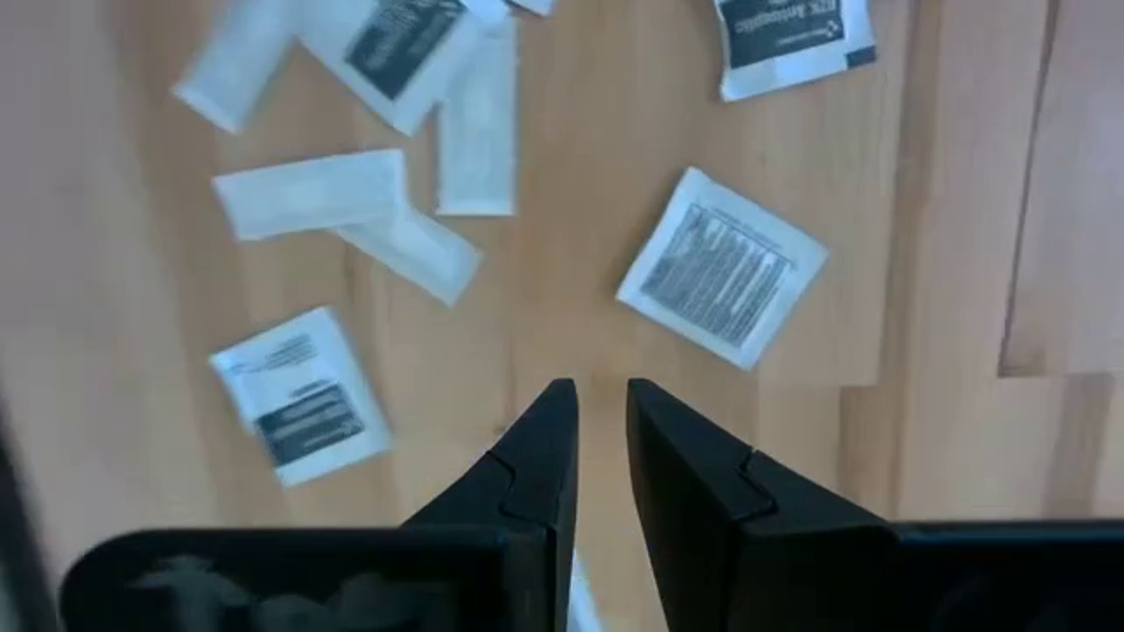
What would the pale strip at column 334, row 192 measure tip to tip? approx. 2.4 inches
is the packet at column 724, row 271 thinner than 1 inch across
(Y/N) N
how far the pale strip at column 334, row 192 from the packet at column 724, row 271 approx. 5.2 inches
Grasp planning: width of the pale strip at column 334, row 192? approx. 0.8 inches
